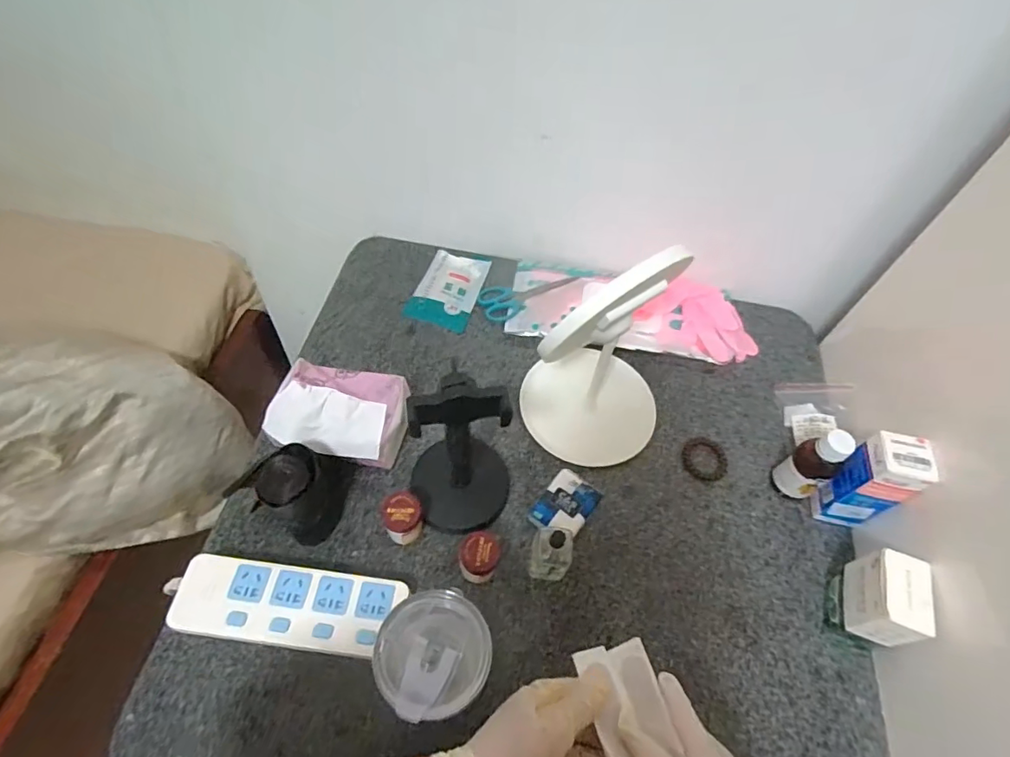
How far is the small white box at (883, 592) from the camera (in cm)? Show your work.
Endpoints: (889, 548), (889, 647)
True size: about 9.3 cm
Size in the image = 647 - 548 = 99 px
Focal length: about 540 px
Distance = focal length * true size / size in the image = 540 * 9.3 / 99 = 50.7 cm
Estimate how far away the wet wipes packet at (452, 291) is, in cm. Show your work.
Endpoints: (461, 256), (432, 324)
True size: about 10.8 cm
Size in the image = sqrt((461 - 432)^2 + (324 - 256)^2) = 74 px
Distance = focal length * true size / size in the image = 540 * 10.8 / 74 = 78.8 cm
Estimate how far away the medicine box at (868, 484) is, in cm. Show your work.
Endpoints: (812, 513), (931, 444)
True size: about 14.6 cm
Size in the image = sqrt((931 - 812)^2 + (513 - 444)^2) = 138 px
Distance = focal length * true size / size in the image = 540 * 14.6 / 138 = 57.1 cm
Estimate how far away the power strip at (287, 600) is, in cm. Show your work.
Endpoints: (176, 587), (386, 617)
True size: about 20.7 cm
Size in the image = sqrt((386 - 176)^2 + (617 - 587)^2) = 212 px
Distance = focal length * true size / size in the image = 540 * 20.7 / 212 = 52.7 cm
